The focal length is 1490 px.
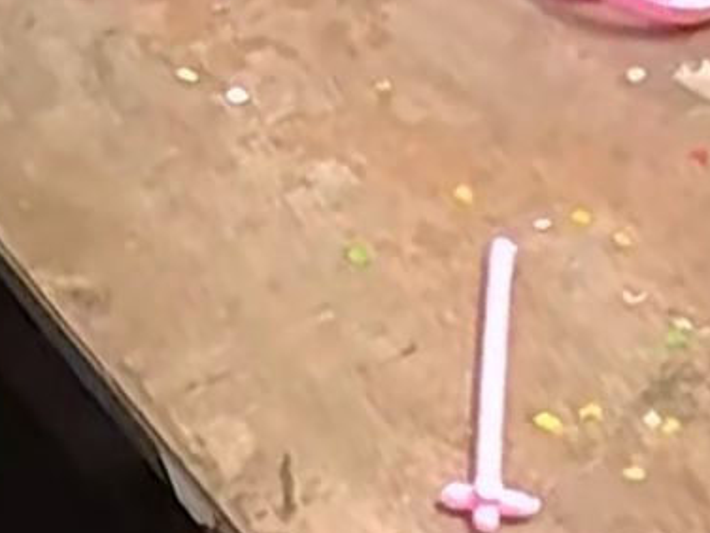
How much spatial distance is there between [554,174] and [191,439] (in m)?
0.134

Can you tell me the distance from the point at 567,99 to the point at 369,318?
0.106 metres

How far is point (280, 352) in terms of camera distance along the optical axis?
0.381 meters

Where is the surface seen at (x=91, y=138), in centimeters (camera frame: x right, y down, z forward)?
(-7.6, -3.7, 42.4)

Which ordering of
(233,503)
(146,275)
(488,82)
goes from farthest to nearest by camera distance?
(488,82) > (146,275) > (233,503)

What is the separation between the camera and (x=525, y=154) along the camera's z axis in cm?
43.3

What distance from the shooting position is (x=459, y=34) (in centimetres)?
46.7

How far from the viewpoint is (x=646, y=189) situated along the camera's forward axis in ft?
1.394

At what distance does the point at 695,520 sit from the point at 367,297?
0.096 metres

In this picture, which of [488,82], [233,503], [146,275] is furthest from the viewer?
[488,82]

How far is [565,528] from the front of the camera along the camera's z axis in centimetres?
35.2

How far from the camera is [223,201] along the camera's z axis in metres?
0.412

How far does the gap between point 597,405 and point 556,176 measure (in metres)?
0.079

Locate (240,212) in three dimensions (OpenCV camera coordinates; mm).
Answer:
(-32, -15, 410)

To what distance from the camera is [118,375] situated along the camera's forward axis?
37.1 centimetres

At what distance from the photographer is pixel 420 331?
386mm

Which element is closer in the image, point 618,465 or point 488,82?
point 618,465

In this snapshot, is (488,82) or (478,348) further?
(488,82)

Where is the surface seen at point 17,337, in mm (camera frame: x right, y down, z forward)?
(-233, 49, 1010)

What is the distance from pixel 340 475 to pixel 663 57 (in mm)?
182

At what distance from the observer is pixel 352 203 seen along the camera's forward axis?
415mm

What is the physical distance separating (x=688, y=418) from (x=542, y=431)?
0.036 meters
